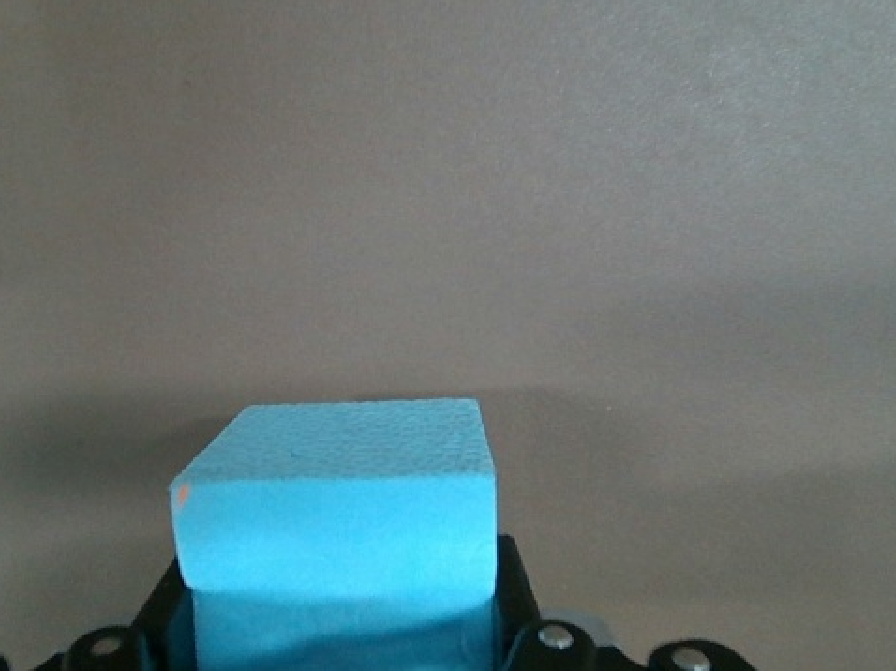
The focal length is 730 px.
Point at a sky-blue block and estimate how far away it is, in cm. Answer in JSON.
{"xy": [338, 523], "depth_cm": 12.3}
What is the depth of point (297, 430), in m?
0.157
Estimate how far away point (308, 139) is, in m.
0.224
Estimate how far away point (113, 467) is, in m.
0.235
